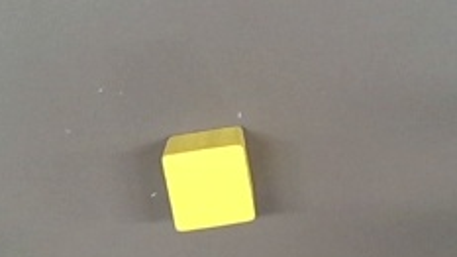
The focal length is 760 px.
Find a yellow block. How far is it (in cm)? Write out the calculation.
Location: (203, 161)
Endpoints: (167, 185), (249, 172)
Size in the image = √((249 - 167)² + (185 - 172)²) = 83 px
Actual size ≈ 4.9 cm
Distance = focal length × actual size / size in the image = 760 × 4.9 / 83 = 44.9 cm
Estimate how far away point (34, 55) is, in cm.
48.7
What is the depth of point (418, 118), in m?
0.494
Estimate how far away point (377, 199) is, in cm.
50.9
